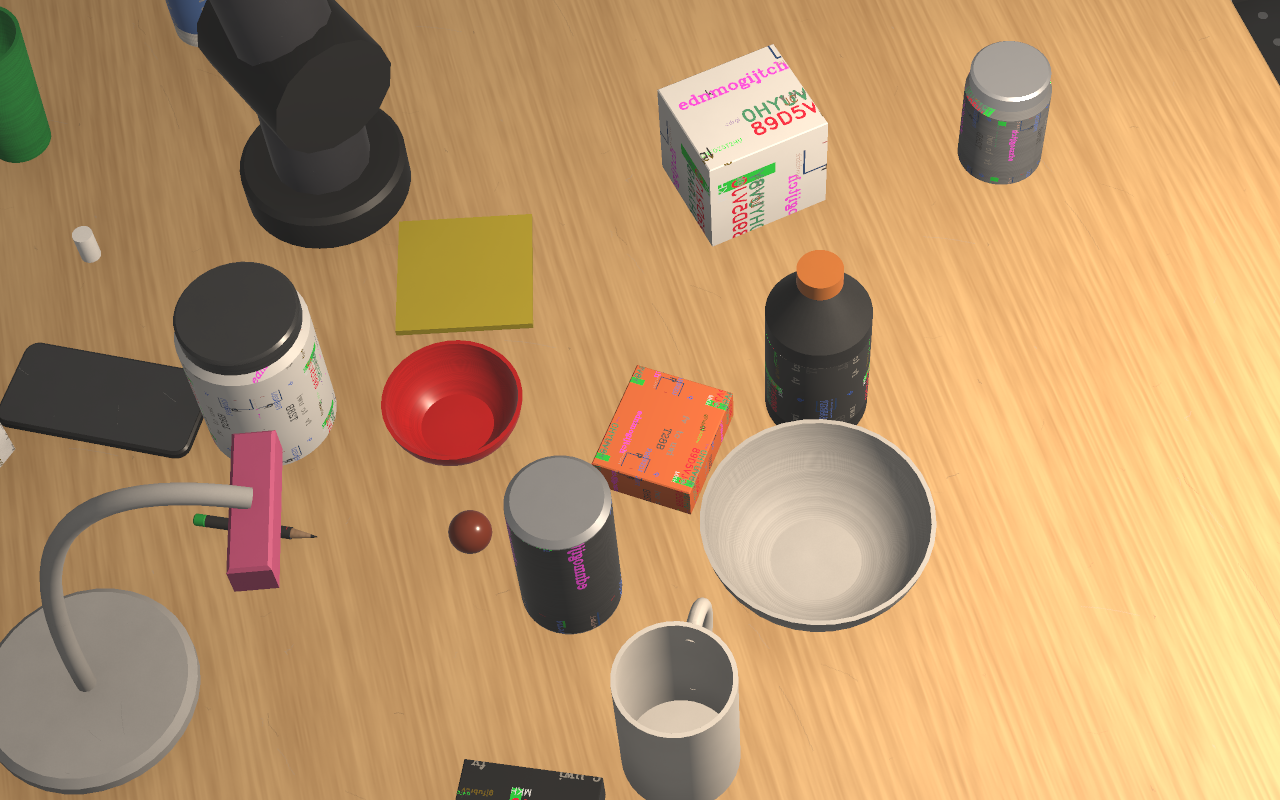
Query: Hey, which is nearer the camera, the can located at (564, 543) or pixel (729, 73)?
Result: The can located at (564, 543).
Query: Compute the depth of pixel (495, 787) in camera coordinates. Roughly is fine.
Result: Approximately 1.3 m.
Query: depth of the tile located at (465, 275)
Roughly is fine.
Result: Approximately 1.5 m.
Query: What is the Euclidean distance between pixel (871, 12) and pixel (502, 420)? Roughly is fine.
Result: Approximately 0.5 m.
